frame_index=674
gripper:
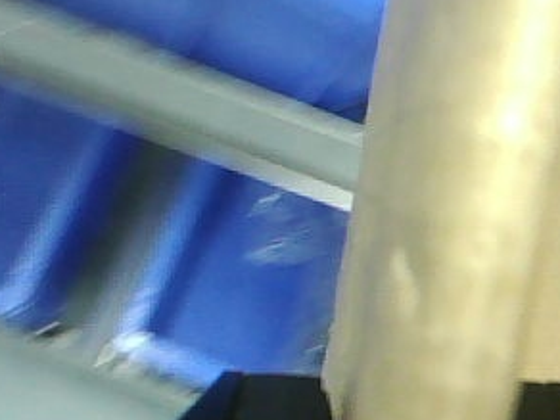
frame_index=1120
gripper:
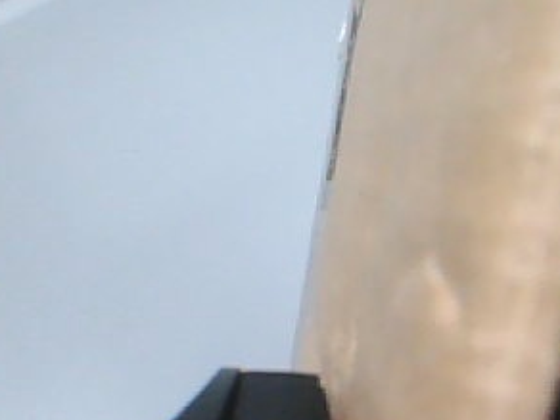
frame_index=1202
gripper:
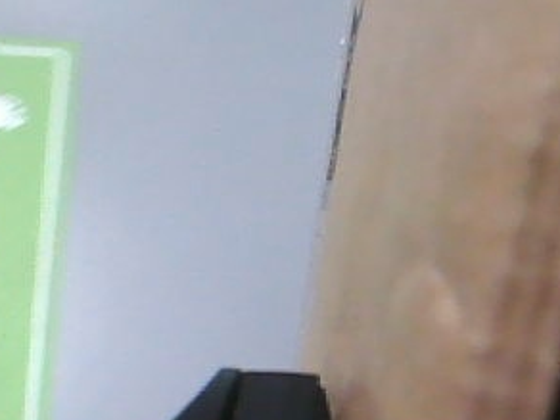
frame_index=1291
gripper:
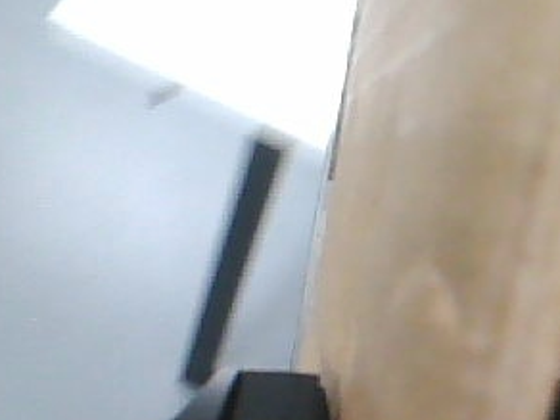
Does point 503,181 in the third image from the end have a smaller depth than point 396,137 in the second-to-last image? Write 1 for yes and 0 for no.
1
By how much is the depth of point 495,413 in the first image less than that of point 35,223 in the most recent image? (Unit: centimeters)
125.1 cm
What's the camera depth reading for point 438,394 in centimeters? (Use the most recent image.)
6.8 cm
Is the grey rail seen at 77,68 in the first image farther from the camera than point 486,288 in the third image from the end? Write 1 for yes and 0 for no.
1
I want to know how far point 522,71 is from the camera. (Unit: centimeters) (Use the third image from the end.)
7.1 cm
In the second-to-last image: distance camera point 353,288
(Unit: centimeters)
11.3 cm
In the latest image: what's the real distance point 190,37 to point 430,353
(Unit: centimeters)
67.4 cm
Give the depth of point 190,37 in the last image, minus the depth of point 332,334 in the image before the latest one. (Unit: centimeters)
59.6 cm
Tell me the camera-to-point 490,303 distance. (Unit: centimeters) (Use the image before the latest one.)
6.4 cm
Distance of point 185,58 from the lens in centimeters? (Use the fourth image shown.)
72.3 cm
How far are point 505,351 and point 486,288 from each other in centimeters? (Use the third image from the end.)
0.5 cm
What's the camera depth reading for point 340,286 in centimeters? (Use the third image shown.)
13.0 cm
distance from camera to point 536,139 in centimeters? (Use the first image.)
8.1 cm
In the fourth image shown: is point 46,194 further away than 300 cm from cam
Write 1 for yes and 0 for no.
0
